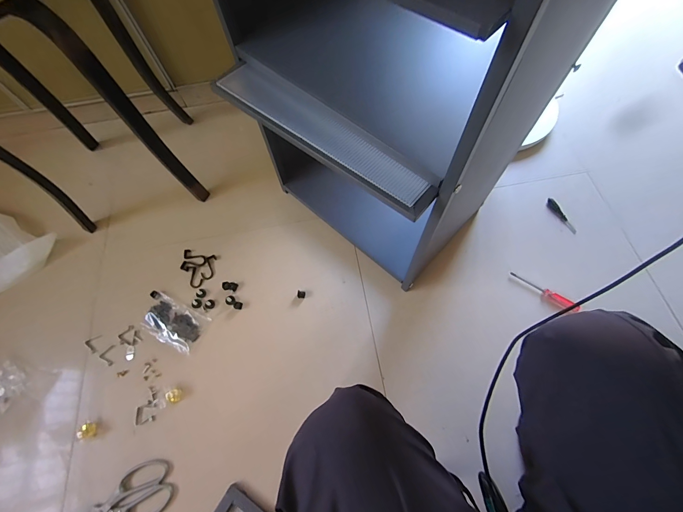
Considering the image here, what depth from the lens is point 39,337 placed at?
0.687 metres

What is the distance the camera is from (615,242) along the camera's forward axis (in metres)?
0.697

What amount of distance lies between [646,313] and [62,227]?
1.332 meters

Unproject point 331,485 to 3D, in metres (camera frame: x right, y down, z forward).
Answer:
(-0.008, 0.197, 0.270)

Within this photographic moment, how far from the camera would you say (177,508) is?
54.5cm

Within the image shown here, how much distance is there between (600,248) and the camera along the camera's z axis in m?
0.695

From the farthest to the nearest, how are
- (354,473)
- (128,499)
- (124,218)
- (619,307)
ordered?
(124,218)
(619,307)
(128,499)
(354,473)

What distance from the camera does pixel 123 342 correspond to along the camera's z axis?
2.178 ft

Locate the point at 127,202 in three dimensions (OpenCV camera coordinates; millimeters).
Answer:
(-574, -142, 843)

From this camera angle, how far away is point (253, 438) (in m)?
0.599

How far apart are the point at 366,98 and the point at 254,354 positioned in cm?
53.1

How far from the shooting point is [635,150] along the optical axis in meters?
0.826

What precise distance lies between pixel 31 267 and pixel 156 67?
0.566 metres

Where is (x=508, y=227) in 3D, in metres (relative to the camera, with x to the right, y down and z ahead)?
(0.385, -0.067, 0.726)

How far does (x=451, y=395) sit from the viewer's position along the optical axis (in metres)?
0.589

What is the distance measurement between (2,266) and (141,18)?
2.285 feet

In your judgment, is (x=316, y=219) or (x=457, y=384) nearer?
(x=457, y=384)

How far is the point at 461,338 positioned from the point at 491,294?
0.392 feet

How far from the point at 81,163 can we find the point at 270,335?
28.91 inches

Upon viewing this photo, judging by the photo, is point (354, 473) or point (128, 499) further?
point (128, 499)

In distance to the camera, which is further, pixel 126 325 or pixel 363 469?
pixel 126 325

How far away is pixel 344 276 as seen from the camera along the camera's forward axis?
0.693 meters

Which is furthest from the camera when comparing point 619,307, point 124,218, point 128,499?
point 124,218
